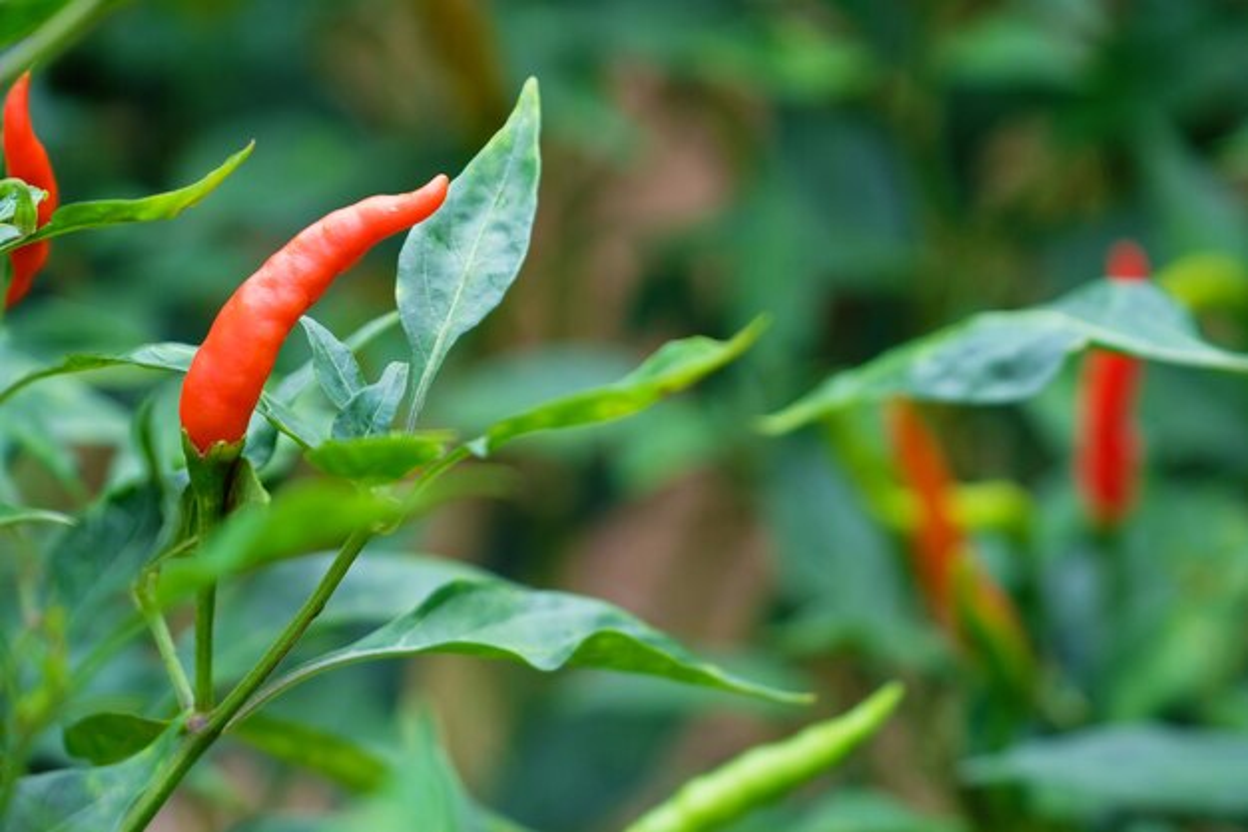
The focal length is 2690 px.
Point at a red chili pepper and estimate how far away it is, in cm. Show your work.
Pixel: (1111, 414)
Endpoints: (1103, 523), (1125, 244)
Size in the image = sqrt((1125 - 1103)^2 + (523 - 244)^2) = 280 px
True size ≈ 6.1 cm
Depth = focal length * true size / size in the image = 2690 * 6.1 / 280 = 58.6 cm
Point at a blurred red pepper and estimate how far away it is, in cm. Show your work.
Pixel: (953, 557)
Endpoints: (892, 404), (1015, 687)
Size in the image = sqrt((1015 - 892)^2 + (687 - 404)^2) = 309 px
True size ≈ 6.9 cm
Depth = focal length * true size / size in the image = 2690 * 6.9 / 309 = 60.1 cm
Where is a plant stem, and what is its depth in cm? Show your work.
Pixel: (166, 647)
Endpoints: (140, 587), (190, 709)
Size in the image = sqrt((190 - 140)^2 + (709 - 587)^2) = 132 px
True size ≈ 1.8 cm
Depth = focal length * true size / size in the image = 2690 * 1.8 / 132 = 36.7 cm
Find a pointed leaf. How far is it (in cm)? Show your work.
Pixel: (527, 639)
Endpoints: (272, 683), (802, 699)
Size in the image = sqrt((802 - 272)^2 + (699 - 683)^2) = 530 px
True size ≈ 7.7 cm
Depth = focal length * true size / size in the image = 2690 * 7.7 / 530 = 39.1 cm
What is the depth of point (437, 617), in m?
0.39
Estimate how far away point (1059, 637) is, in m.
0.66
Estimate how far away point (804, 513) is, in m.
0.80
